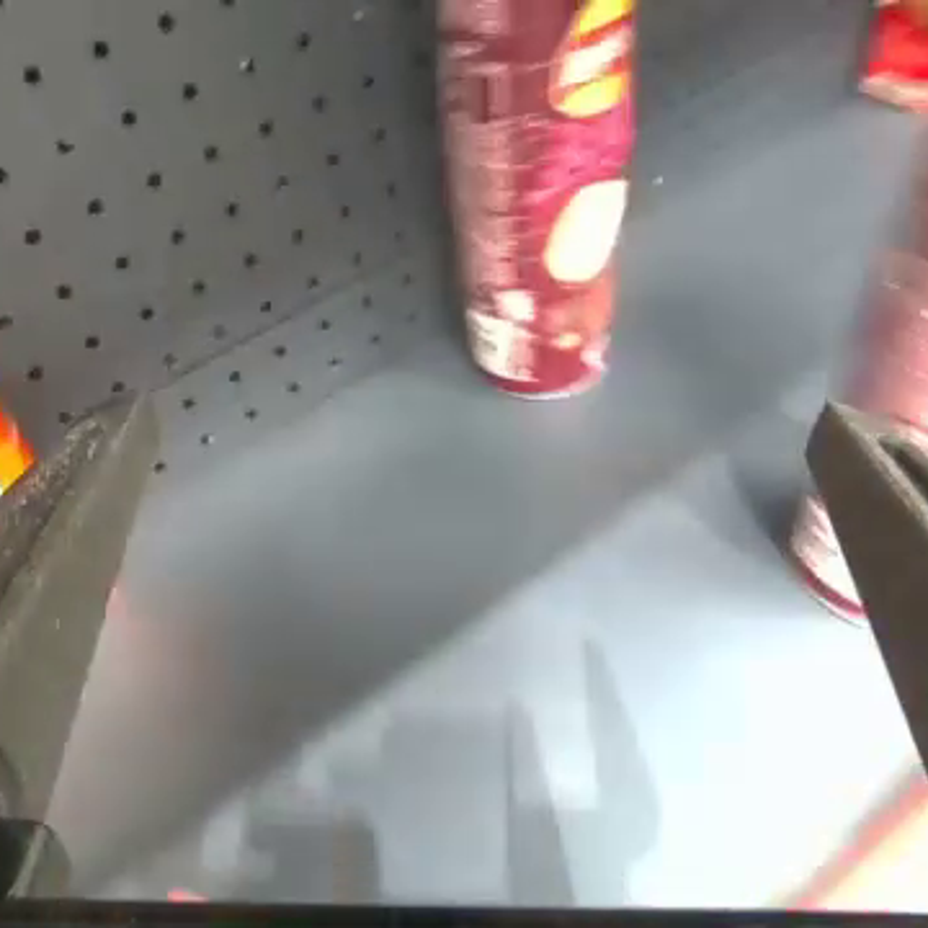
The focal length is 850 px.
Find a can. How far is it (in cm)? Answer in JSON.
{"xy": [537, 52], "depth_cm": 29.2}
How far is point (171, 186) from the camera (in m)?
0.328
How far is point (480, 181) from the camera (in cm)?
33.6
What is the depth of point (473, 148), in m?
0.327
